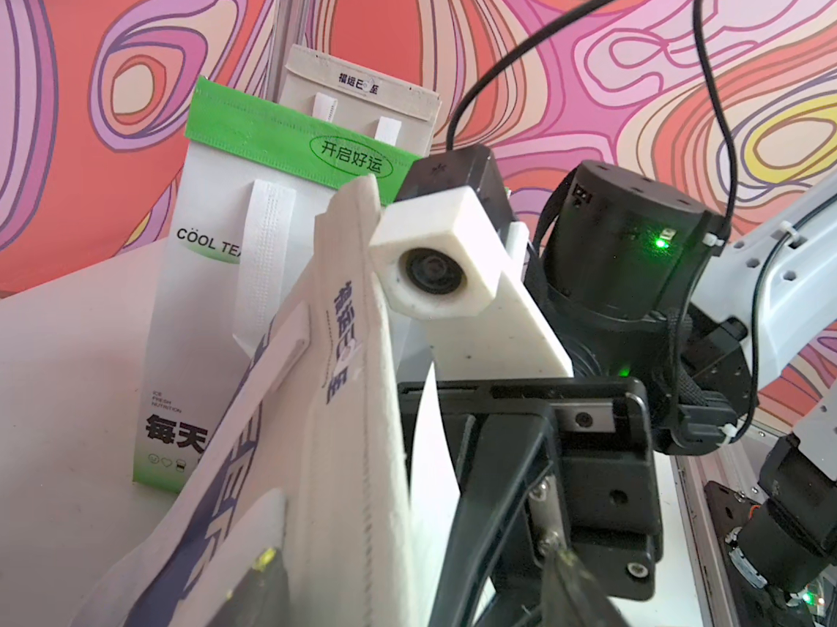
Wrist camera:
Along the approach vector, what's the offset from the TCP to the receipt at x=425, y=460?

Something like 3.8 cm.

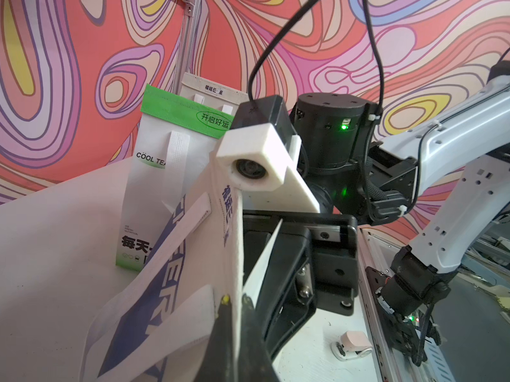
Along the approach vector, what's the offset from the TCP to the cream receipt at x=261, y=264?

Something like 3.3 cm.

